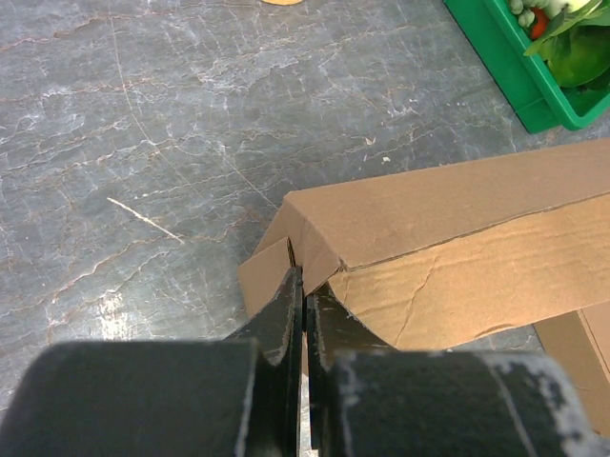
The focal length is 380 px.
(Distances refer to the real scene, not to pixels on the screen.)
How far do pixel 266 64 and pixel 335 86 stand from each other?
2.80 inches

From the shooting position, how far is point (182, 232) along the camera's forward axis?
1.024 ft

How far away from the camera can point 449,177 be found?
0.526ft

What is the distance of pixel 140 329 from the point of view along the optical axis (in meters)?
0.294

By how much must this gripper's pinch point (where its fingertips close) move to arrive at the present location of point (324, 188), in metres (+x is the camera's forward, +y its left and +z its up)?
(0.003, -0.008, 0.036)

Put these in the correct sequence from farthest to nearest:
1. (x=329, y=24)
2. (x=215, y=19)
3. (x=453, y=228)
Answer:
(x=329, y=24) > (x=215, y=19) > (x=453, y=228)

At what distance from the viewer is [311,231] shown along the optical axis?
0.421ft

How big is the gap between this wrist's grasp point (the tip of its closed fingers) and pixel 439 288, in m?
0.069

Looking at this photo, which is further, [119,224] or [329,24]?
[329,24]

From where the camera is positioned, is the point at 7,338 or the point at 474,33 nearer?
the point at 7,338

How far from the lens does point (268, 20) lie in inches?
14.15

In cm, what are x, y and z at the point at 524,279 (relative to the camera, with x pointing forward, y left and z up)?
(18.7, -10.8, -2.5)

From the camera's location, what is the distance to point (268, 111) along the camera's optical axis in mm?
347

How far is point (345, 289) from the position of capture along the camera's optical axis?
16.6 cm

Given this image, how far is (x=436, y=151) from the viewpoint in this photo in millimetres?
397

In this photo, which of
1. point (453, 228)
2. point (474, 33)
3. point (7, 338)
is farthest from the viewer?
point (474, 33)

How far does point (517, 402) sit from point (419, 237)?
3.80 inches

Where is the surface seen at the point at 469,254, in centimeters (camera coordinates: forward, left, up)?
(18.6, -7.9, -1.3)

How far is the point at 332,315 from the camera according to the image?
0.096m

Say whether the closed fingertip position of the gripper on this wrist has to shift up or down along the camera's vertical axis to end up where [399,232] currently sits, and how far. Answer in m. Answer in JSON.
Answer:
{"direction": "up", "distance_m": 0.018}

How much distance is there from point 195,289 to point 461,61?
0.379m

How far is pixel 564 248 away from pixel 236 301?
0.238 m

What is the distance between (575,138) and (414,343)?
44.7cm

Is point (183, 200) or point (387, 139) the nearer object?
point (183, 200)

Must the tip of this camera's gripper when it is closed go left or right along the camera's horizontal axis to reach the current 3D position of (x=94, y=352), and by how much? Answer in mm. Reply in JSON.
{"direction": "left", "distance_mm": 17}

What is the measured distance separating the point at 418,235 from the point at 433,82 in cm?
34.1

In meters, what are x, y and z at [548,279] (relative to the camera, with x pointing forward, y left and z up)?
(0.190, -0.122, -0.026)
